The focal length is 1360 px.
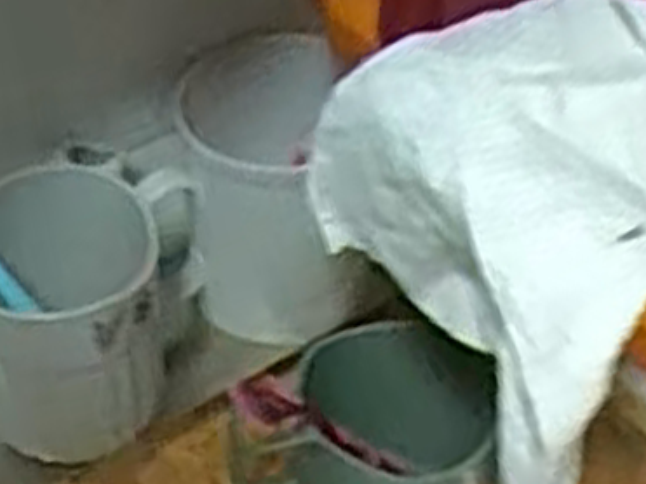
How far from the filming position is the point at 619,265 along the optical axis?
0.38 m

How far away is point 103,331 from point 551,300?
215 mm

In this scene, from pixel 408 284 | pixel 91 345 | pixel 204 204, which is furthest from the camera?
pixel 204 204

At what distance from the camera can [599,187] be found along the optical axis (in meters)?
0.40

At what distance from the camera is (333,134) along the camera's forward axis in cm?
45.2

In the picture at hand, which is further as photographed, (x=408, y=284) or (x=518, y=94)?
(x=408, y=284)

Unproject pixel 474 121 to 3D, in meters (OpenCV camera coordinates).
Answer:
(0.044, -0.036, 0.423)

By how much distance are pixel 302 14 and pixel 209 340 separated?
0.16m

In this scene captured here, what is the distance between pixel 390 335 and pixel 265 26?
15.0cm

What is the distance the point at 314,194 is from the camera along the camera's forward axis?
0.48 meters

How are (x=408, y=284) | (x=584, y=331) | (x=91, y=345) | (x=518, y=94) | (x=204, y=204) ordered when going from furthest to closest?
(x=204, y=204) → (x=91, y=345) → (x=408, y=284) → (x=518, y=94) → (x=584, y=331)

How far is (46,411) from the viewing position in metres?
0.57

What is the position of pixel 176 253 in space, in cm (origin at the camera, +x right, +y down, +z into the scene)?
(-6.9, 0.5, 64.6)

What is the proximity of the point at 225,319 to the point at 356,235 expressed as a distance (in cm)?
18.4

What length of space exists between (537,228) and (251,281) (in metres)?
0.26

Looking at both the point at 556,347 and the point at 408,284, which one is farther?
the point at 408,284

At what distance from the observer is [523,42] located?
443 mm

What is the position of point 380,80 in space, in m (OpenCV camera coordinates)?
(0.017, -0.050, 0.435)

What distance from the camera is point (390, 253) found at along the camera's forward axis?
47.2cm

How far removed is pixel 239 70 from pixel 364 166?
0.678 feet

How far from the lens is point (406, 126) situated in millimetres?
429

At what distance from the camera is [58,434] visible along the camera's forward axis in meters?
0.59

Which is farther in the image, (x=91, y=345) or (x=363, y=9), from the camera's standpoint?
(x=91, y=345)
